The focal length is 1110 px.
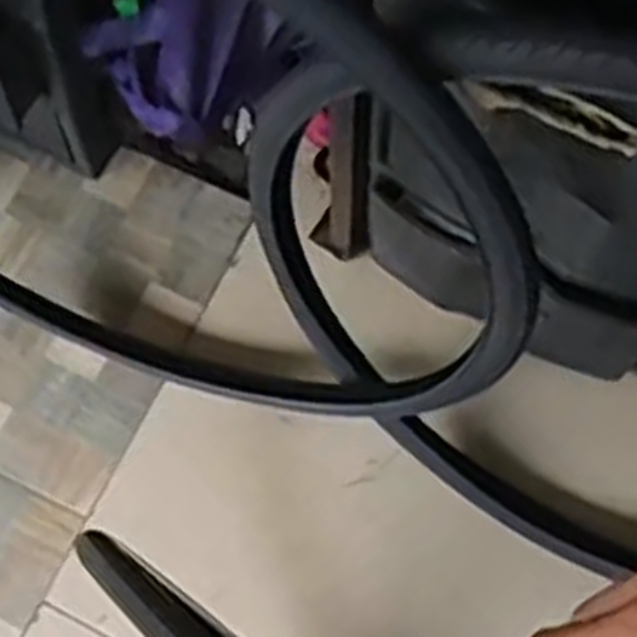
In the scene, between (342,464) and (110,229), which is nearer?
(342,464)

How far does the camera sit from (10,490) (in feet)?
3.794

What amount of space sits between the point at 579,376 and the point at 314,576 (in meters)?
0.351

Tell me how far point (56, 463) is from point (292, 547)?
10.59 inches

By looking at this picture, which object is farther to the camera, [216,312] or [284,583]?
[216,312]

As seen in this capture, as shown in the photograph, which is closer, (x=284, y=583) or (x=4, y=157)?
(x=284, y=583)

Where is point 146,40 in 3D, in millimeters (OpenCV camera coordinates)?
(-166, -265, 1079)

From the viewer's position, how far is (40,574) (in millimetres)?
1126

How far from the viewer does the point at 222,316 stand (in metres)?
1.224

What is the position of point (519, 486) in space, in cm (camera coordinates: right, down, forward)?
(20.6, 17.3, 114.0)

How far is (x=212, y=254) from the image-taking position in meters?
1.248

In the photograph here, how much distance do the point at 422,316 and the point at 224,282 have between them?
0.226m

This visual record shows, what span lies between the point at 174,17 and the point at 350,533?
21.02 inches

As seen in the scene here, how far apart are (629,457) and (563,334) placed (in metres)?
0.179

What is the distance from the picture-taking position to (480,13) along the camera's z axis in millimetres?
648

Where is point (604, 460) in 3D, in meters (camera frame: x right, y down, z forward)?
(0.299, 0.150, 1.167)

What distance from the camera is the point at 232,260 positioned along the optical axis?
4.080 feet

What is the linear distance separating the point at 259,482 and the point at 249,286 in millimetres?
226

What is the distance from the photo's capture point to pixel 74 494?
115.1 centimetres

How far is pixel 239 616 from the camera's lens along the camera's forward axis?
110.5 cm

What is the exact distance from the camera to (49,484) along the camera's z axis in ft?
3.793
